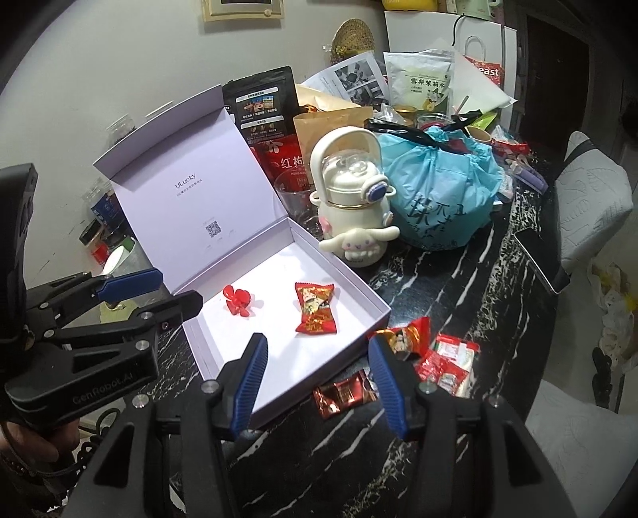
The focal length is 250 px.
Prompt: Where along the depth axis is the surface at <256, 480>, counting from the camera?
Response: Around 21.4 centimetres

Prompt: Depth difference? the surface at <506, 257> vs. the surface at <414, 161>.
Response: Around 5.8 centimetres

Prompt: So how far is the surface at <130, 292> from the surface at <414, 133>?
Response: Around 34.6 centimetres

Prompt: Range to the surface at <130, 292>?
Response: Around 14.6 centimetres

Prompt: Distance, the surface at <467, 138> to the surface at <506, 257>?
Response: Around 21.2 centimetres

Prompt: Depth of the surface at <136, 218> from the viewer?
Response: Around 29.2 centimetres

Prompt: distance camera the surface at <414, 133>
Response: Around 25.6 centimetres

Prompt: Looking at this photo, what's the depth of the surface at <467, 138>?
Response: Around 26.2 centimetres

